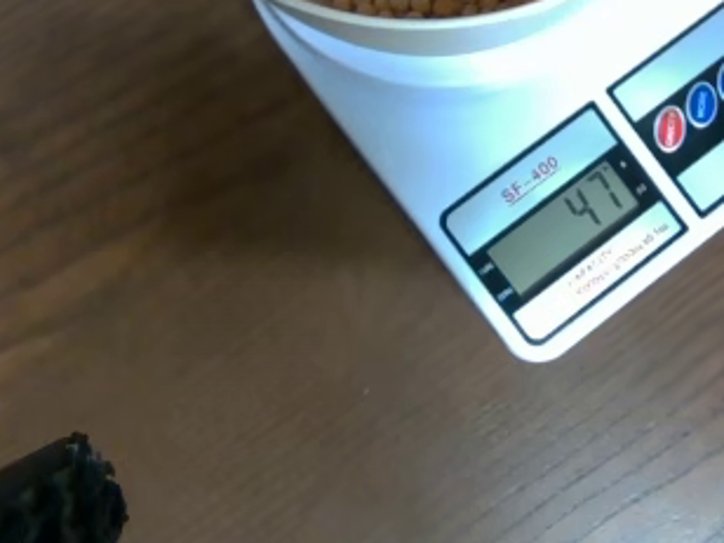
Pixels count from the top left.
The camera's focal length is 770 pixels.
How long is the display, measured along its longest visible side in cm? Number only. 5.1
